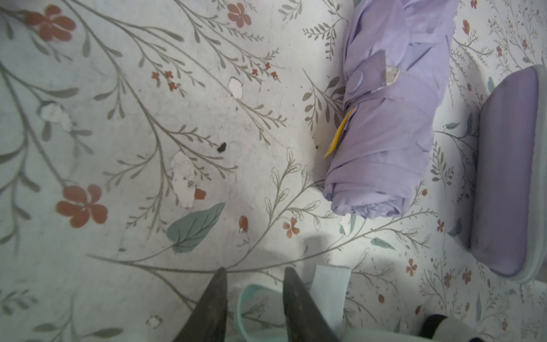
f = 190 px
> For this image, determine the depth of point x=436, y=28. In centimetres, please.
It's 10.0 centimetres away.
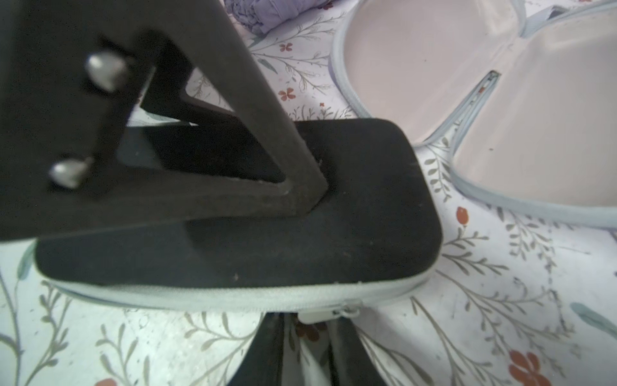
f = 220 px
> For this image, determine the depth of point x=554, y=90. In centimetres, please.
It's 14.2 centimetres away.
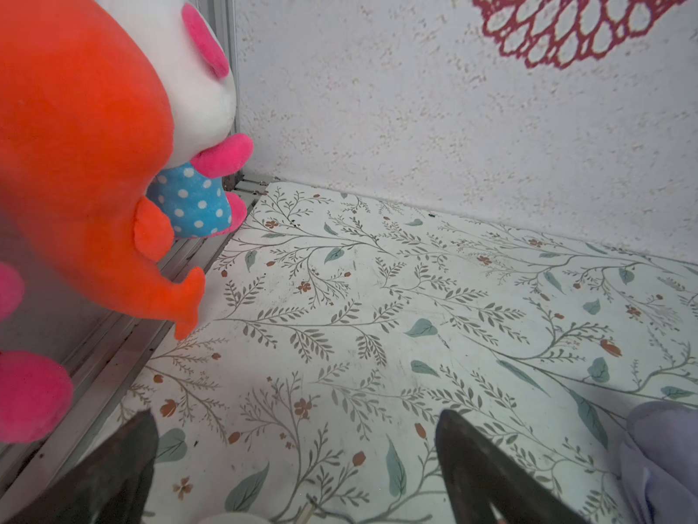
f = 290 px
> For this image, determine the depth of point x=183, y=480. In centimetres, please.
It's 16.2 centimetres away.
